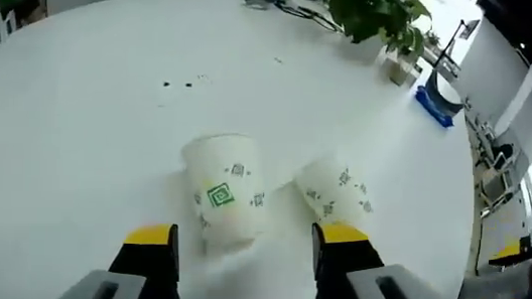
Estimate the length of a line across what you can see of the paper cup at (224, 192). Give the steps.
True span ≈ 5.6 cm
Edge pixels: (193, 199), (262, 184)
Apparent span = √((262 − 193)² + (199 − 184)²) = 71 px
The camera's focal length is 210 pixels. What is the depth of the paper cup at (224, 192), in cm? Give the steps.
Depth = focal length × true span / apparent span = 210 × 5.6 / 71 = 16.6 cm
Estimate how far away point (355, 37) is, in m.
0.526
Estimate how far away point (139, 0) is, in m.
0.562
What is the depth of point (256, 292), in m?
0.149
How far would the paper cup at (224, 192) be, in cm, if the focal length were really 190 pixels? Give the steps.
Depth = focal length × true span / apparent span = 190 × 5.6 / 71 = 15.0 cm
